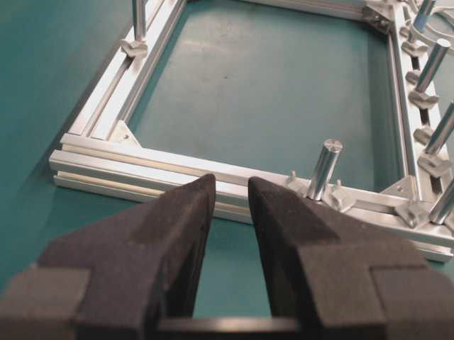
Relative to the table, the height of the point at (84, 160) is three centimetres.
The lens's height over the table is twenty-eight centimetres.
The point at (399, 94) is two centimetres above the table.
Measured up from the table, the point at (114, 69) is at three centimetres.
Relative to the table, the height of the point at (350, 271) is twenty-two centimetres.
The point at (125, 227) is twenty-one centimetres above the table.
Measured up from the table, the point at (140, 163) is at two centimetres.
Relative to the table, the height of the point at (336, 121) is zero centimetres.
